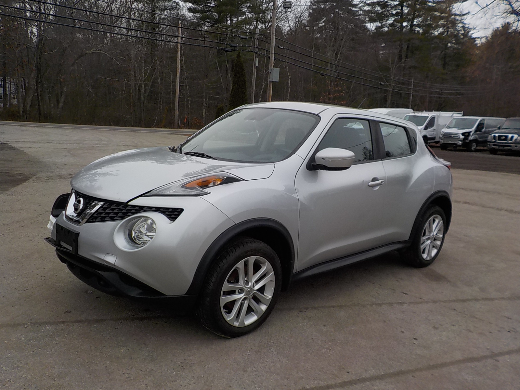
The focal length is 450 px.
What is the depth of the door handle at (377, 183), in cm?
372.8
